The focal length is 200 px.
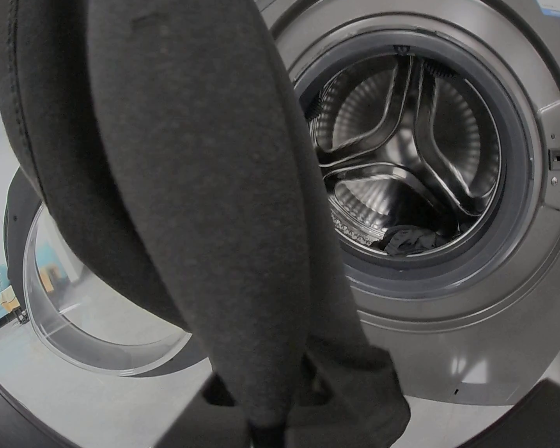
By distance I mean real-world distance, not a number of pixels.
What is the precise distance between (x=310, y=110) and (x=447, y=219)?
429 millimetres

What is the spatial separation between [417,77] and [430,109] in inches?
2.96

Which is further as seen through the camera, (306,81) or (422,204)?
(422,204)

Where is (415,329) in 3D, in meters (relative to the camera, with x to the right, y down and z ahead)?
(0.211, 0.161, 0.262)

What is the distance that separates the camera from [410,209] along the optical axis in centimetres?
48.0

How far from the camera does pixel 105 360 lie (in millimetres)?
197

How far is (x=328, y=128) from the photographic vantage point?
1.710ft

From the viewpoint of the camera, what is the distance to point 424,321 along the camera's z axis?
253 millimetres

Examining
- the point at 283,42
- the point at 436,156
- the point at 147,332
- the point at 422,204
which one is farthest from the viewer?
the point at 422,204

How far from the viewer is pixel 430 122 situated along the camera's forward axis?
1.166 ft

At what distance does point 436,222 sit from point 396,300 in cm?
31.0

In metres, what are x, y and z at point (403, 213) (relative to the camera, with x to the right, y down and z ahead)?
(0.329, -0.028, 0.496)

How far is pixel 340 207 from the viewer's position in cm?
58.9

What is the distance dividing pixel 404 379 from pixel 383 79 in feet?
2.094

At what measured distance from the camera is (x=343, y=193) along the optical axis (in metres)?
0.577

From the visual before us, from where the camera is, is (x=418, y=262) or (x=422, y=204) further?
(x=422, y=204)

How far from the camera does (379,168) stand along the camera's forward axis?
0.475 meters

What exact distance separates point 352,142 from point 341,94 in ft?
0.408

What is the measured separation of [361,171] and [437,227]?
0.249 metres

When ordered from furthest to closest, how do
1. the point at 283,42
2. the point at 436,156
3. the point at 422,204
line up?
the point at 422,204 > the point at 436,156 > the point at 283,42

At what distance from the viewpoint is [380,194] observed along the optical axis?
1.687ft

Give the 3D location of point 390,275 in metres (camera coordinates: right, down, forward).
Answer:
(0.166, 0.077, 0.281)

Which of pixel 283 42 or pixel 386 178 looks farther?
pixel 386 178
